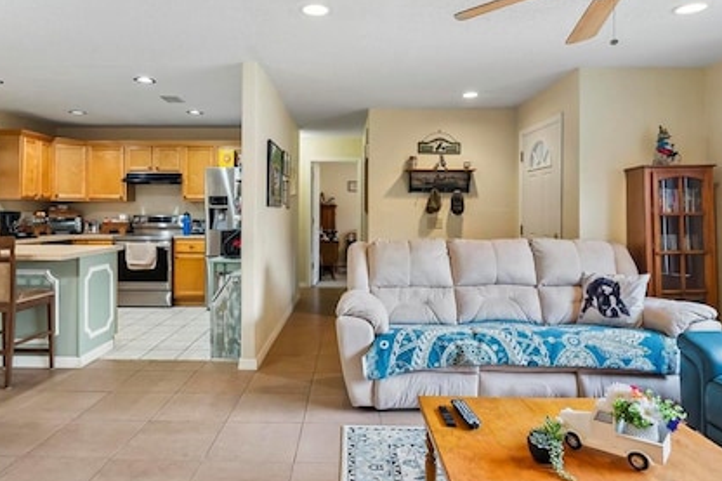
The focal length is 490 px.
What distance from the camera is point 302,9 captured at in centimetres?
270

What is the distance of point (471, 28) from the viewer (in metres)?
3.06

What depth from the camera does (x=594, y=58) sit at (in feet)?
12.4

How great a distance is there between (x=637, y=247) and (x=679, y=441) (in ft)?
7.97

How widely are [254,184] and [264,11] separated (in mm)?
1373

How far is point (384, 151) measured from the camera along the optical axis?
5.50m

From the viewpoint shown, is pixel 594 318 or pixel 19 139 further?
pixel 19 139

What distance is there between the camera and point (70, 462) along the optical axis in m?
2.35

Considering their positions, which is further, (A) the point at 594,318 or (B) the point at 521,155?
(B) the point at 521,155

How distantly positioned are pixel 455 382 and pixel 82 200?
5.70 metres

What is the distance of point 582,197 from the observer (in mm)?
4071

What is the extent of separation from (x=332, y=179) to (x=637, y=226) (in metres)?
6.57

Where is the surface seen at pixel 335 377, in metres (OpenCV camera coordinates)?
(-0.19, 0.98, 3.64)

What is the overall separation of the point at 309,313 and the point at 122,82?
10.4 ft

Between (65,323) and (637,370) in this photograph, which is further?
(65,323)

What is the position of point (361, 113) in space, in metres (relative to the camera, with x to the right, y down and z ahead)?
(0.00, -1.52, 5.77)

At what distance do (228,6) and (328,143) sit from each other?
518cm

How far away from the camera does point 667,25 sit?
3096 millimetres

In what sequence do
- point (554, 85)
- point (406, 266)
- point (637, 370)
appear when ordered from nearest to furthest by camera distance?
point (637, 370)
point (406, 266)
point (554, 85)

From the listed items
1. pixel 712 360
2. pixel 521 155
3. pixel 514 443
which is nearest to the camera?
pixel 514 443

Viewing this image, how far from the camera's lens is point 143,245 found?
5.93 m

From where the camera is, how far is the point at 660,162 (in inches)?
156

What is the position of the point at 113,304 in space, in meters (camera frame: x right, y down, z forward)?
(-2.19, 0.56, 4.28)
